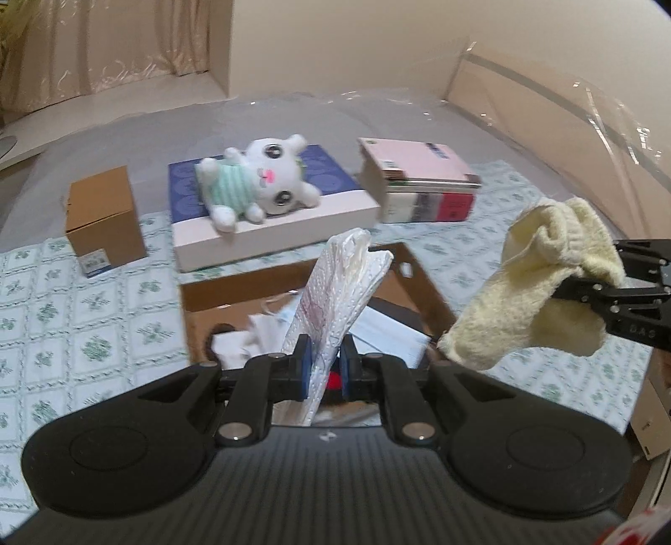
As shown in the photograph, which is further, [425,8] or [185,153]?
[425,8]

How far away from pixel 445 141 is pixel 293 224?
0.815 meters

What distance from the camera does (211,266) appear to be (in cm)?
47.7

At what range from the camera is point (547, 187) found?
0.951 metres

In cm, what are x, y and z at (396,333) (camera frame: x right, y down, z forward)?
(8.8, 8.6, 38.4)

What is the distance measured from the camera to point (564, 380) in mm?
395

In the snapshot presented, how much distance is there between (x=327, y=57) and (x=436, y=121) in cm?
54.3

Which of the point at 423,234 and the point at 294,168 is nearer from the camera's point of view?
the point at 294,168

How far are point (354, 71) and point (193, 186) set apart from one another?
3.544 feet

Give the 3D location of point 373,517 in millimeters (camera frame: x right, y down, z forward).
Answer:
(8, 40, 38)

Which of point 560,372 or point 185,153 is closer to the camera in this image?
point 560,372

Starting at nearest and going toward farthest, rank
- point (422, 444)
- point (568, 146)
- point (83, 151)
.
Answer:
1. point (422, 444)
2. point (83, 151)
3. point (568, 146)

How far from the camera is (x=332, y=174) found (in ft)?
2.006

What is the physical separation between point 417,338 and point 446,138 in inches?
36.89

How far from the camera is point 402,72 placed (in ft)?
4.334

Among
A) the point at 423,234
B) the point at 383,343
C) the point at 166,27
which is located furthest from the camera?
the point at 166,27

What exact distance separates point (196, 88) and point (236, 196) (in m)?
1.154

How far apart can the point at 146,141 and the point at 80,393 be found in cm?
73.3

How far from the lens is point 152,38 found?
47.58 inches

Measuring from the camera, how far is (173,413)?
0.201 ft

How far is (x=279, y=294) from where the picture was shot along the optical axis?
450mm

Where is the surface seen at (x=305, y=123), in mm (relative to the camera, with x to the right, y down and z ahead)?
(-67, -456, 928)

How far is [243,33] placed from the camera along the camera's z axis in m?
0.914
